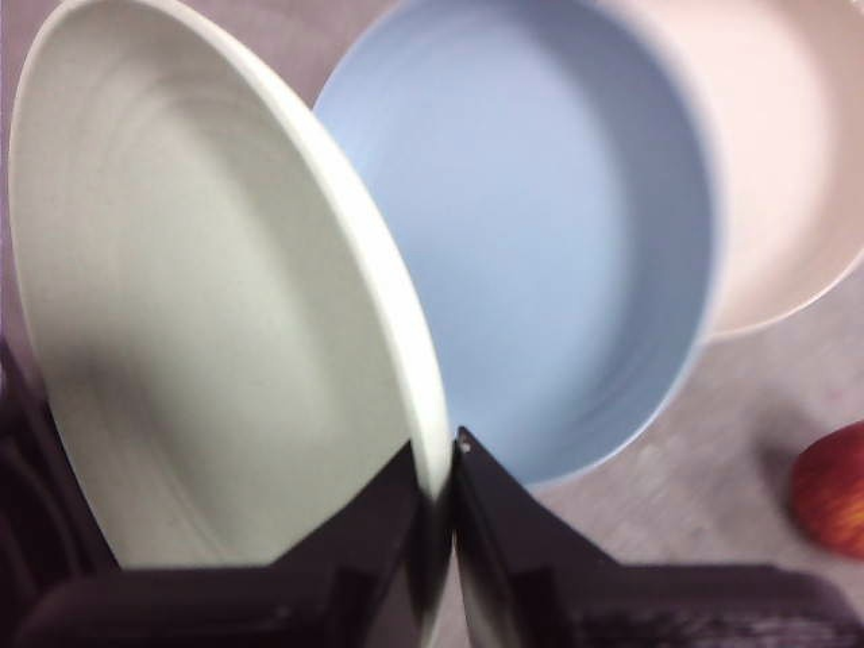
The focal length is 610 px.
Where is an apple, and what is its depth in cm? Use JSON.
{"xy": [829, 469], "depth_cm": 32.1}
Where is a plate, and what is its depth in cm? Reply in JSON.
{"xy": [520, 141], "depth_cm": 24.9}
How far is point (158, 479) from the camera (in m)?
0.213
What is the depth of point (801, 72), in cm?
31.2
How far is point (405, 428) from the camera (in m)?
0.138
